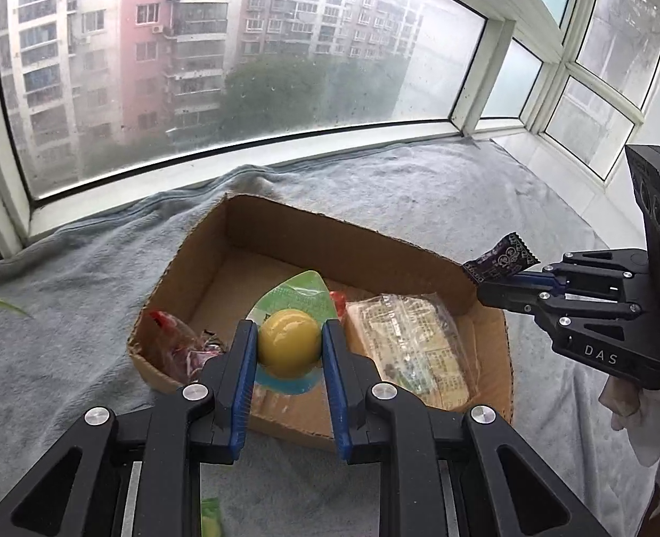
The spot at pixel (290, 370) is at a depth of 11cm.
The Euclidean distance from the yellow ball-shaped jelly snack at (289, 344) to the spot at pixel (439, 257) measures 21cm.
Of the spot at pixel (524, 42) and the yellow ball-shaped jelly snack at (289, 344), the camera is farther from the spot at pixel (524, 42).
The camera sees the spot at pixel (392, 262) at a depth of 29cm.
The 3D distance between the spot at pixel (524, 42) and the spot at pixel (279, 403) comes to 105cm.
Checking the spot at pixel (135, 197) against the spot at pixel (279, 403), the farther from the camera turns out to be the spot at pixel (135, 197).
Comparing how far the spot at pixel (439, 257) and the spot at pixel (370, 133) are from the camera, the nearer is the spot at pixel (439, 257).
The vector from the spot at pixel (370, 133) to the spot at pixel (135, 197) has a length of 39cm.
